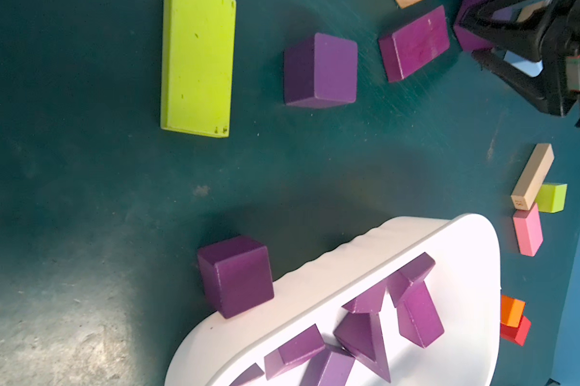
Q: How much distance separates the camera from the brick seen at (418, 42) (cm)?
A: That's 22.2 centimetres.
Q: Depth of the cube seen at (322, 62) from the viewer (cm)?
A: 16.4 centimetres from the camera.
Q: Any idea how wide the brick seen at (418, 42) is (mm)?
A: Maybe 30 millimetres.
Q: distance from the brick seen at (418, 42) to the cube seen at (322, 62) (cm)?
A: Roughly 9.9 centimetres in a straight line.
